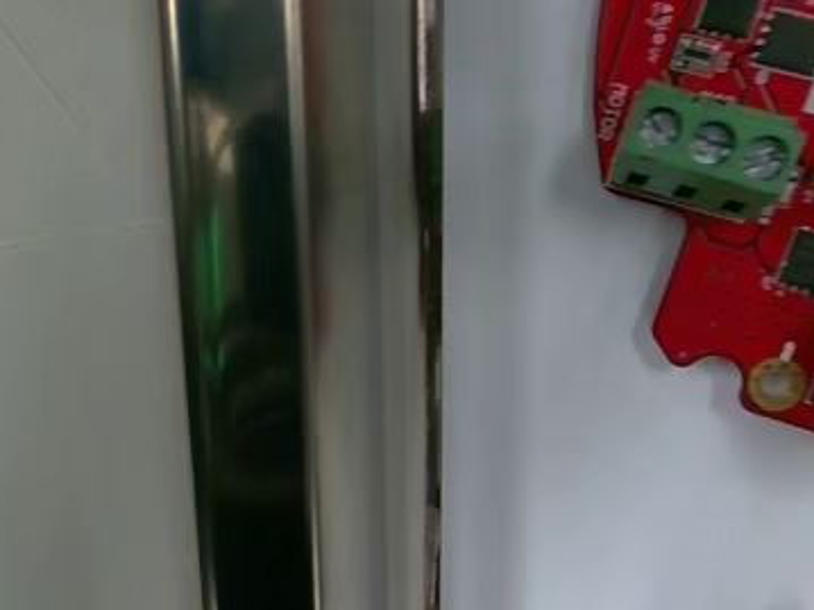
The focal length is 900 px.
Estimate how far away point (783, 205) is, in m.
0.094
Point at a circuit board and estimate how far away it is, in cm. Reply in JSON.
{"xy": [742, 39], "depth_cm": 9.1}
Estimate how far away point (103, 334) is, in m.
0.111
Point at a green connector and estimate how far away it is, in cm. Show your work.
Position in the image: (672, 146)
Edge pixels: (624, 132), (790, 177)
Span in the image = sqrt((790 - 624)**2 + (177 - 132)**2) = 172 px
Actual span ~ 1.7 cm
Distance = focal length * actual span / span in the image = 900 * 1.7 / 172 = 8.9 cm
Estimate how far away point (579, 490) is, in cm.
11.0
